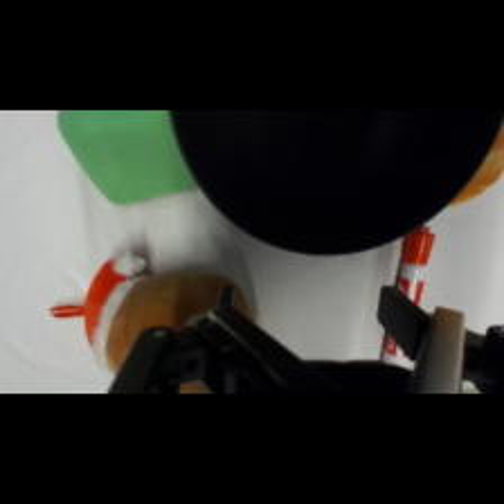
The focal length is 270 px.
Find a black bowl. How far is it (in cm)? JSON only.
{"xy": [325, 183], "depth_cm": 21.0}
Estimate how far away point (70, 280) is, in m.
0.23
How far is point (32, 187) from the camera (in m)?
0.21
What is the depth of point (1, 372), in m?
0.25
